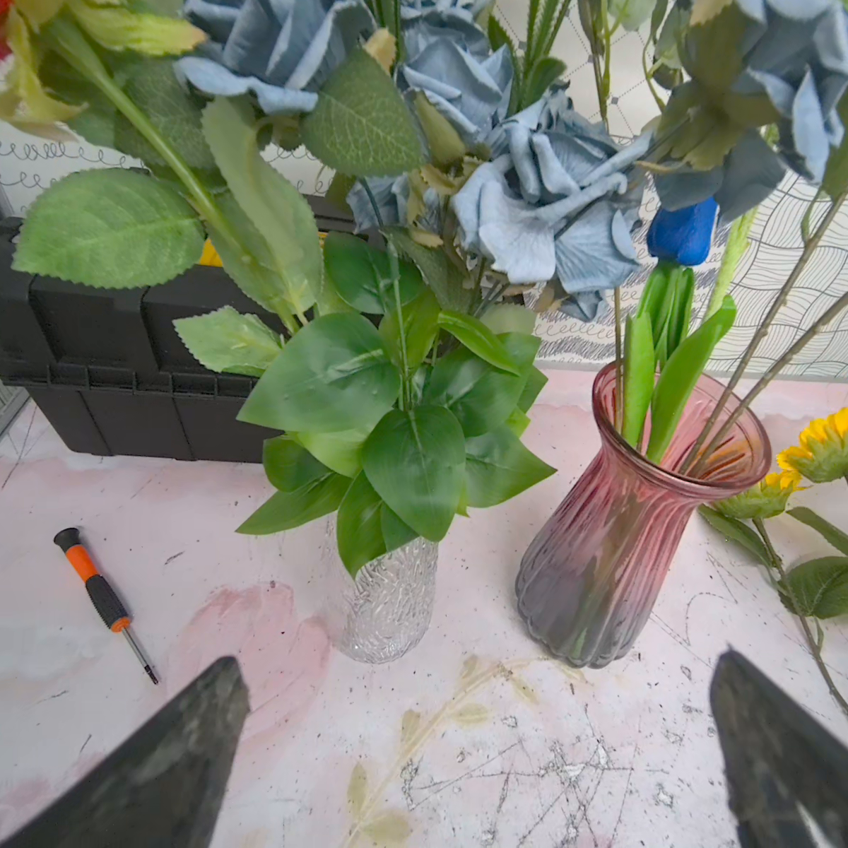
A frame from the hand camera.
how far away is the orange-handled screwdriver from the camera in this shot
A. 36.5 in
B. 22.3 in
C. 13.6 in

C

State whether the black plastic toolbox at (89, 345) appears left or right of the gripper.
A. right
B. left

B

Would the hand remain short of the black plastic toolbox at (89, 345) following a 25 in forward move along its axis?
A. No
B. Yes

A

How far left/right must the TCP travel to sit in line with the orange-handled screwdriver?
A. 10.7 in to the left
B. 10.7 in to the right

A

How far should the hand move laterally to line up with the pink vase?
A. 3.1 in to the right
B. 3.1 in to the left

A

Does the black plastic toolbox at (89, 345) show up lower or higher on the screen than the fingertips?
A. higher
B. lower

A

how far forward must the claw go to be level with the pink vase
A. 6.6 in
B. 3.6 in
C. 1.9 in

A

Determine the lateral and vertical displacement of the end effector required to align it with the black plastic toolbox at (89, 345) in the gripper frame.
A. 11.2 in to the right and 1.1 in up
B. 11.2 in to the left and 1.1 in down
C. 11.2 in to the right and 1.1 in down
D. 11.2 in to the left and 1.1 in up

B

